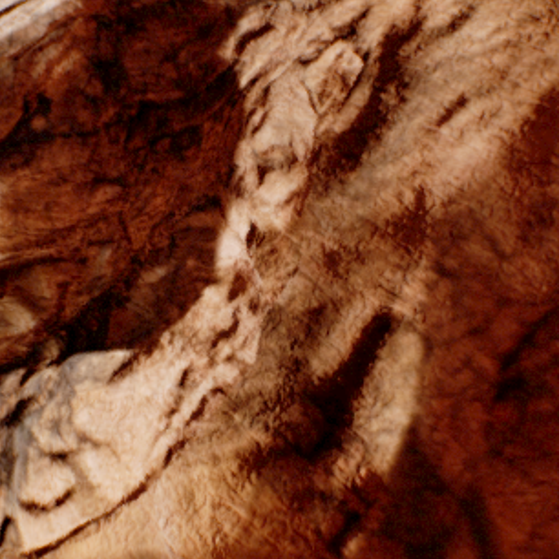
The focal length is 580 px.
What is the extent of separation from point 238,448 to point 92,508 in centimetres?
163

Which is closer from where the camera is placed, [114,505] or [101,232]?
[114,505]

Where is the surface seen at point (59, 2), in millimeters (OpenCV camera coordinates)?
(-3083, -3842, 8140)

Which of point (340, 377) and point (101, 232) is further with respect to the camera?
point (101, 232)

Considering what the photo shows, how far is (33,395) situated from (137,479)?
233cm

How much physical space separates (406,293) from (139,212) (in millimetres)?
3758

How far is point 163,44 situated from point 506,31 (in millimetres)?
4492

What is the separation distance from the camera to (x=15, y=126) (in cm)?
821

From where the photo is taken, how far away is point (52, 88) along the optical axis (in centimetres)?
805

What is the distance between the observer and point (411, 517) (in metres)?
5.58

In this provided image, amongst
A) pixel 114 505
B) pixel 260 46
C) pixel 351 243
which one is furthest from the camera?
pixel 260 46

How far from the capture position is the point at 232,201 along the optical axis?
728 centimetres

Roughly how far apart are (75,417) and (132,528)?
1740mm

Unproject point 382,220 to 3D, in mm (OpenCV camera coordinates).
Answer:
(1077, -614, 6259)

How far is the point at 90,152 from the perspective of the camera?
320 inches

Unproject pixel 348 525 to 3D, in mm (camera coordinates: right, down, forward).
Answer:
(640, 2340, 5506)

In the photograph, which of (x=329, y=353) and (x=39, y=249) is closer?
(x=329, y=353)

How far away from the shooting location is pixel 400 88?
6562 millimetres

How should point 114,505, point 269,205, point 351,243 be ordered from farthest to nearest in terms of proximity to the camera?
point 269,205 → point 351,243 → point 114,505

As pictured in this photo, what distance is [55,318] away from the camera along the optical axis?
7.95m

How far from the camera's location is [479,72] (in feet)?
20.4

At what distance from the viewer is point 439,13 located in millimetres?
6848

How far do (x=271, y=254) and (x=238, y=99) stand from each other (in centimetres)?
218
